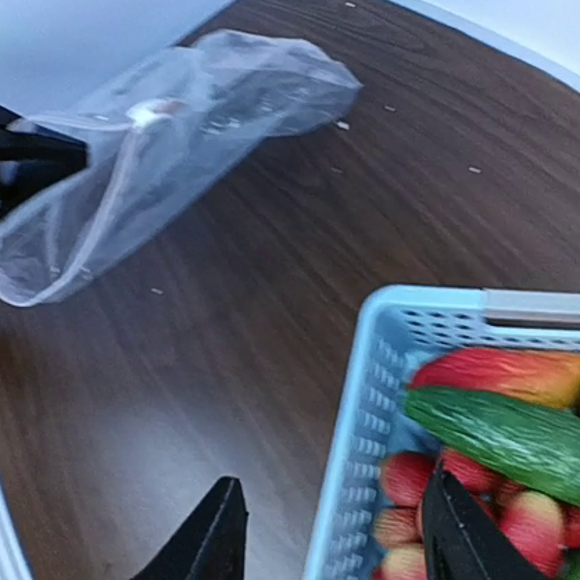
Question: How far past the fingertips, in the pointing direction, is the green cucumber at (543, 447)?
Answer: 0.080 metres

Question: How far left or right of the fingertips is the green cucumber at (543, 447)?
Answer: 0.104 metres right

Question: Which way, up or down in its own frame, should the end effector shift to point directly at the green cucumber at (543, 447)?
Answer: down

